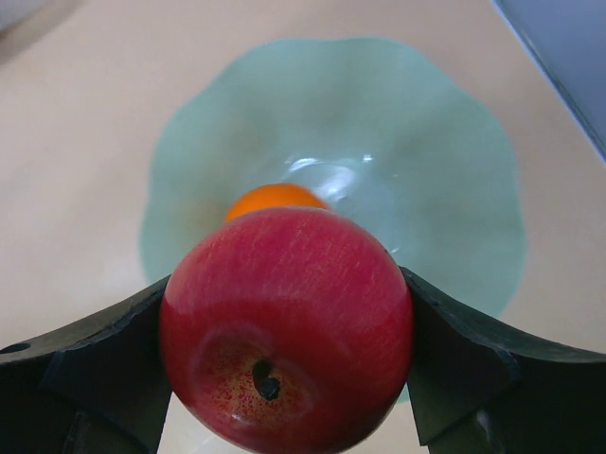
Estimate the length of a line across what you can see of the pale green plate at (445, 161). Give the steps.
Real size ≈ 22.0 cm
Opposite edges: (154, 150), (516, 185)
Size in the image = √((516 - 154)² + (185 - 150)²) = 364 px
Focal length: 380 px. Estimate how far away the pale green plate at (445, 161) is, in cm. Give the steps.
Depth = focal length × real size / size in the image = 380 × 22.0 / 364 = 23.0 cm
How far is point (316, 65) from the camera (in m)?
0.23
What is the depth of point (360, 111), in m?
0.24
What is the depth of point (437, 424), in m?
0.10
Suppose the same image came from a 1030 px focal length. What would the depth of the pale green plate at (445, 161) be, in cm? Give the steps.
Depth = focal length × real size / size in the image = 1030 × 22.0 / 364 = 62.3 cm
